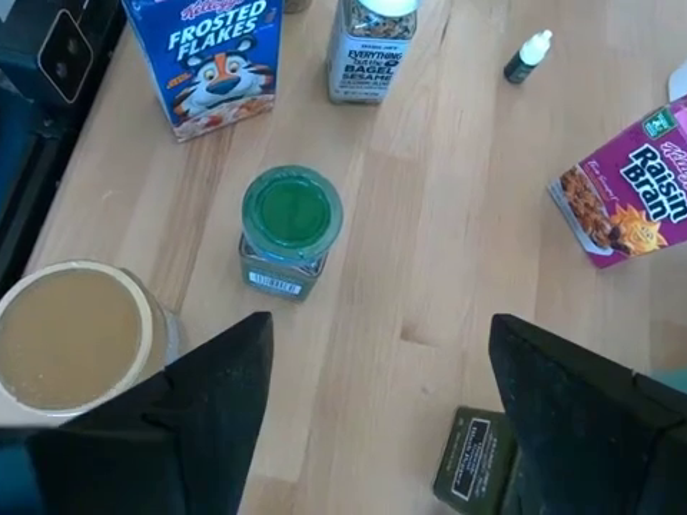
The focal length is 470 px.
Prompt: What's the difference between how far the point at (x=345, y=289) is and how far the point at (x=25, y=305) is from the camera in cm? Answer in a sentence.
Response: Along the optical axis, the point at (x=345, y=289) lies beyond the point at (x=25, y=305) by 13.7cm.

Prompt: Between the point at (x=437, y=425) and the tan round lid at (x=69, y=341), what's closest to the camera? Answer in a sentence.
Response: Of the two, the point at (x=437, y=425) and the tan round lid at (x=69, y=341), the one nearest the camera is the tan round lid at (x=69, y=341).

Prompt: Between the point at (x=670, y=205) and the point at (x=47, y=376), which is nearer the lens? Answer in a sentence.
Response: For the point at (x=47, y=376) versus the point at (x=670, y=205), closer to the camera is the point at (x=47, y=376).

Prompt: How far from the camera would you say the point at (x=73, y=27) is in cm? Answer in a sentence.
Response: Along the camera's viewing axis, the point at (x=73, y=27) is 28.0cm out.

Prompt: How far off is the point at (x=447, y=411) from whoever took this picture in cm? Answer in a sentence.
Response: In this image, the depth of the point at (x=447, y=411) is roughly 30.0cm.

Prompt: Estimate the true distance between the point at (x=25, y=305) and the point at (x=447, y=411). In cm, please. Answer in a sentence.
Response: The estimated distance from the point at (x=447, y=411) to the point at (x=25, y=305) is 24.0cm.

